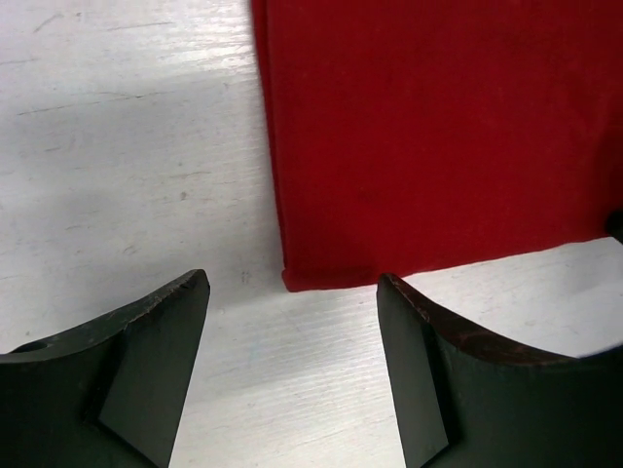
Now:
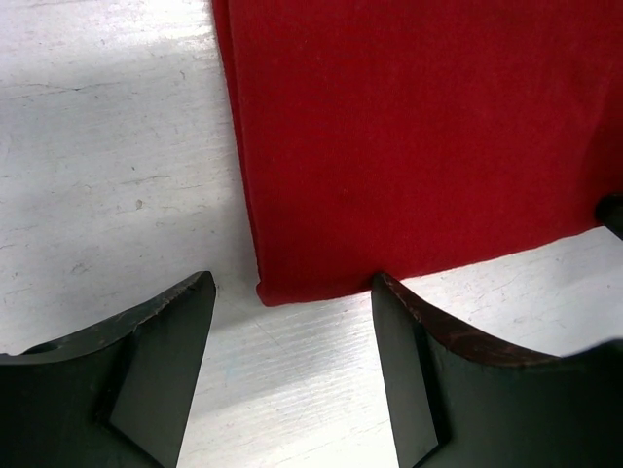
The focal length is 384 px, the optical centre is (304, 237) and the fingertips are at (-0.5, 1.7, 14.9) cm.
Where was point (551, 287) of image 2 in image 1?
[562, 292]
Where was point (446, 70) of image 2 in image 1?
[455, 84]
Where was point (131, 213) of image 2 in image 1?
[176, 203]
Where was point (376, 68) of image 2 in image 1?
[392, 83]
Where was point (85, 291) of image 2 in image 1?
[133, 270]
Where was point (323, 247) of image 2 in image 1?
[342, 241]
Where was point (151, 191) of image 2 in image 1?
[194, 185]
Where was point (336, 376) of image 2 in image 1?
[351, 365]
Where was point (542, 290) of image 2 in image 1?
[554, 294]
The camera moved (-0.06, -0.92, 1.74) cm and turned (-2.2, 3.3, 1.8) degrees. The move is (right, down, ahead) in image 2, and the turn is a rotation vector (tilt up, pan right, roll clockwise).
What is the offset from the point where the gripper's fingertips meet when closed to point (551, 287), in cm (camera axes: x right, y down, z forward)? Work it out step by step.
Match in image 1: (562, 292)
Lens distortion: small
With the camera's turn undone = (562, 292) rotated by (2.2, -3.3, -1.8) degrees = (531, 268)
Shift in x = 531 - 551 = -20 px
Pixels from centre = 531 - 304 = 227 px
Depth = (focal length · move right - pixels from centre · move ahead) / shift = (384 · (-0.06) - 227 · 1.74) / (-20) = (-23.04 - 394.98) / (-20) = -418.02 / (-20) = 20.9 cm
Right of the camera ≈ 13.7 cm
Down from the camera ≈ 2.7 cm
Offset = (right, down, depth) - fingertips = (13.7, 2.7, 20.9) - (-0.5, 1.7, 14.9) = (14.2, 1.0, 6.0) cm
Would closing now pinch that exact spot? no
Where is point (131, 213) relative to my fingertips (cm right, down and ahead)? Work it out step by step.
Match in image 1: (176, 203)
Lens distortion: small
With the camera's turn undone = (176, 203) rotated by (2.2, -3.3, -1.8) degrees = (149, 192)
Shift in y = 192 - 213 = -21 px
Pixels from centre = 192 - 237 = -45 px
Depth = (focal length · move down - pixels from centre · move ahead) / shift = (384 · (-0.92) - (-45) · 1.74) / (-21) = (-353.28 - (-78.3)) / (-21) = -274.98 / (-21) = 13.1 cm
Right of the camera = (x - centre x) · depth / focal length = (131 - 304) · 13.1 / 384 = -5.9 cm
Down from the camera = (y - centre y) · depth / focal length = (213 - 237) · 13.1 / 384 = -0.8 cm
Offset = (right, down, depth) - fingertips = (-5.9, -0.8, 13.1) - (-0.5, 1.7, 14.9) = (-5.4, -2.5, -1.8) cm
Would closing now pinch that exact spot? no
